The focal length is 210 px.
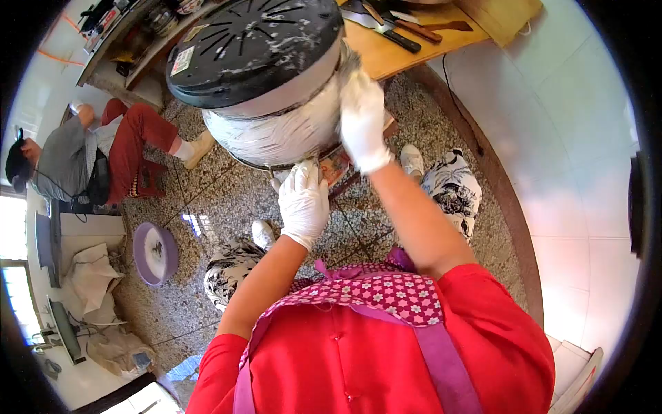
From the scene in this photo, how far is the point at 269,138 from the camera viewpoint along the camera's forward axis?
293 mm

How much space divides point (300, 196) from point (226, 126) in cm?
17.2

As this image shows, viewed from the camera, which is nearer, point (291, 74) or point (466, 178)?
point (291, 74)

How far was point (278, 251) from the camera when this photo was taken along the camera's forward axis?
1.110ft

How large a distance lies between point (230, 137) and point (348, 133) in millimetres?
185

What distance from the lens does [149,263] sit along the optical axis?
907mm

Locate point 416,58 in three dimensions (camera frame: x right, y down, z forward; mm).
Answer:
(225, -353, 382)

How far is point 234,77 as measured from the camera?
0.614ft

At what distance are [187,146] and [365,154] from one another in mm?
959

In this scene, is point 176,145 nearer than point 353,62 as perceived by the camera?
No

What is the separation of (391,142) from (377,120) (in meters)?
0.604

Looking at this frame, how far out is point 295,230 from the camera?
36.9cm

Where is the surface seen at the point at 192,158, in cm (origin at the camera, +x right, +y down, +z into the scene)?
(-66.4, -24.0, 92.4)

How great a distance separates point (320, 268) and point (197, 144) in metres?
0.977

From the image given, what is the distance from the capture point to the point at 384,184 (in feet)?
0.957

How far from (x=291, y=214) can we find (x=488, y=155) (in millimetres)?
979

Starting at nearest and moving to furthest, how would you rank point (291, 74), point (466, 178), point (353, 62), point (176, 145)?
1. point (291, 74)
2. point (353, 62)
3. point (466, 178)
4. point (176, 145)

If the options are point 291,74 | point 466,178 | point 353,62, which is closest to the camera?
point 291,74

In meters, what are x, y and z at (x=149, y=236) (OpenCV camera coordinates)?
(-0.969, 0.171, 0.889)

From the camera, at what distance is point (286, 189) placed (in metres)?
0.366

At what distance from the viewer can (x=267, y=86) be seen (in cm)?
19.9

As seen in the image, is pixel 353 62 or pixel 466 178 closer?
pixel 353 62

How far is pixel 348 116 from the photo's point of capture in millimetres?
279
